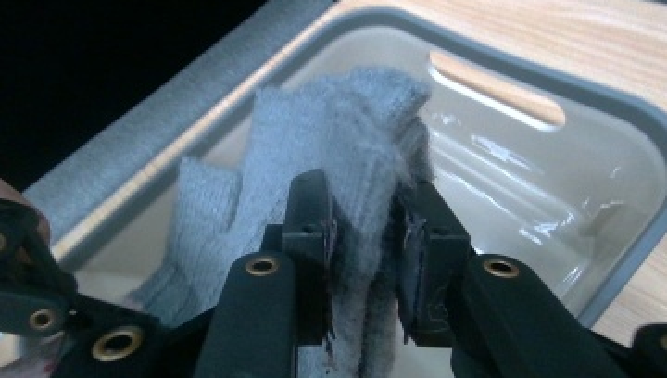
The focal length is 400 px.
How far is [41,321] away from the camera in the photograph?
0.282 ft

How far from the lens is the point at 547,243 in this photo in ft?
0.751

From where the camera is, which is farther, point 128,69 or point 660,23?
point 128,69

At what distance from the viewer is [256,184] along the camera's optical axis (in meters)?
0.150

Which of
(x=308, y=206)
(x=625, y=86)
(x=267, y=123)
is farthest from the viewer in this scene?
(x=625, y=86)

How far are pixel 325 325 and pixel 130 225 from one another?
0.582 ft

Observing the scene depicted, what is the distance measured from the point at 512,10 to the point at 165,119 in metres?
1.117

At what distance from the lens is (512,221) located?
240 millimetres

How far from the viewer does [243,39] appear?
1347 millimetres

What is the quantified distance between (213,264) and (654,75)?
0.989 ft

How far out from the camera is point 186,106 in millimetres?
1235

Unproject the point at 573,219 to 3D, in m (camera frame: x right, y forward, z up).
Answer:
(0.134, 0.230, -0.017)

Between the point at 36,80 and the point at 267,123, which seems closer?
the point at 267,123

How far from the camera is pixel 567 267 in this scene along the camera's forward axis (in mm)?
221

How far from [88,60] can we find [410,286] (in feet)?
4.123

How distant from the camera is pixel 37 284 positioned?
0.096 metres

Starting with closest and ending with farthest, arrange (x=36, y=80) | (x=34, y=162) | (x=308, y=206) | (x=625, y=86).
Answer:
1. (x=308, y=206)
2. (x=625, y=86)
3. (x=36, y=80)
4. (x=34, y=162)

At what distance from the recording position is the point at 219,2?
4.142 ft

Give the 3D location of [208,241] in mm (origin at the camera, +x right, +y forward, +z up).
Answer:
(-47, 149, -20)

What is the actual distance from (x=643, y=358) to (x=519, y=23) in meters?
0.323

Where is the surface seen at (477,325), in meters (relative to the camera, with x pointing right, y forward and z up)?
(0.023, 0.066, -0.022)

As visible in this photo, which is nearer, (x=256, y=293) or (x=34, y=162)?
(x=256, y=293)

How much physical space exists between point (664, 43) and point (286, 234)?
12.94 inches
